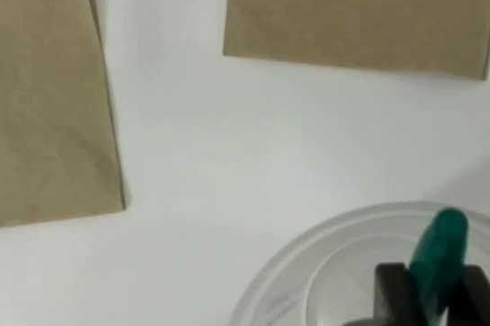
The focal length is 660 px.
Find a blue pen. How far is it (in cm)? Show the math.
Pixel: (440, 250)
Edge pixels: (413, 255), (461, 278)
Apparent size = √((461 − 413)² + (278 − 255)²) = 53 px
Actual size ≈ 1.3 cm
Depth = focal length × actual size / apparent size = 660 × 1.3 / 53 = 16.2 cm
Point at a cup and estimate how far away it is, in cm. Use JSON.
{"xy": [267, 307], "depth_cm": 26.4}
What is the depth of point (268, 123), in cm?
26.5
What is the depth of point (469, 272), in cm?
16.0
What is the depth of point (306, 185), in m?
0.266
